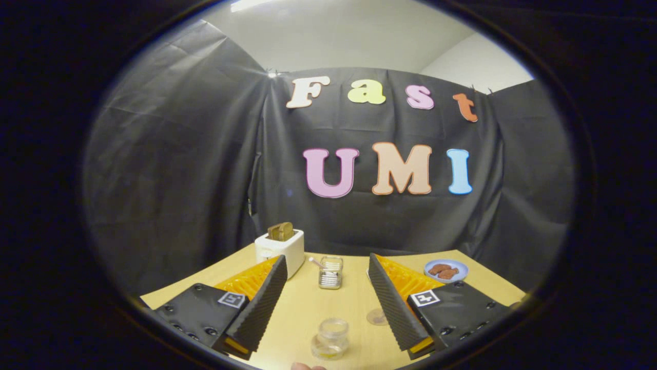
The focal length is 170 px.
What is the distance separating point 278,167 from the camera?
91.5cm

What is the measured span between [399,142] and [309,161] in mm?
515

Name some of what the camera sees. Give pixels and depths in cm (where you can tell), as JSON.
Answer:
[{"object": "pale wooden bench", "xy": [302, 313], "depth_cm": 32.7}, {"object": "round transparent coaster", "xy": [377, 317]}, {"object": "small clear glass cup", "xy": [330, 336]}]

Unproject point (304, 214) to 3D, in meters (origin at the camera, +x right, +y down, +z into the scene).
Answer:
(-0.159, 0.143, 0.892)

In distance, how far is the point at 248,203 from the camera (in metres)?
0.883

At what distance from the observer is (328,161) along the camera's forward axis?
884 millimetres

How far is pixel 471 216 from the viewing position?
78.8 centimetres

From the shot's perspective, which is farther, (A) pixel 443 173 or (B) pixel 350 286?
(A) pixel 443 173

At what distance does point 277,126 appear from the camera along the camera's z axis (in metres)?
0.915

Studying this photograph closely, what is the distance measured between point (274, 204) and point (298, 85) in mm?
929

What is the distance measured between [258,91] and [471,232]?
69.79 inches

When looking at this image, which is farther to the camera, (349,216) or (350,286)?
(349,216)

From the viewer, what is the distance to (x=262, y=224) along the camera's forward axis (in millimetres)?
908

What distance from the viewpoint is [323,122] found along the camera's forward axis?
89.6cm

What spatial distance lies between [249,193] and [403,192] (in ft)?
2.805

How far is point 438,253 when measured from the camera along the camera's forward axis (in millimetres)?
667

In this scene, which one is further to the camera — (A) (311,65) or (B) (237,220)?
(A) (311,65)

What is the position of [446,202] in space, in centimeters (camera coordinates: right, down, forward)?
(64.9, 7.4, 80.9)
